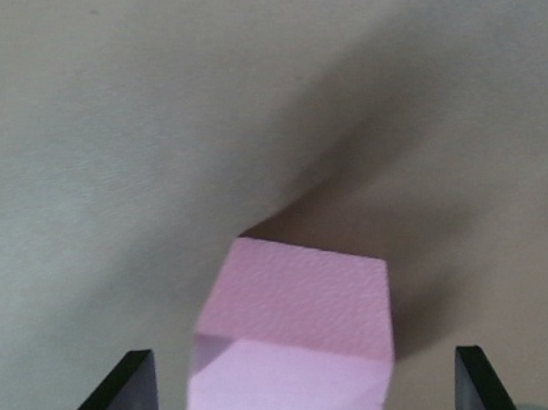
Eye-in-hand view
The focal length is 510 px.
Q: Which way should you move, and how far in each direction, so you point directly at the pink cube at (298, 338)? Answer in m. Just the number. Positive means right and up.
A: -0.002, +0.010
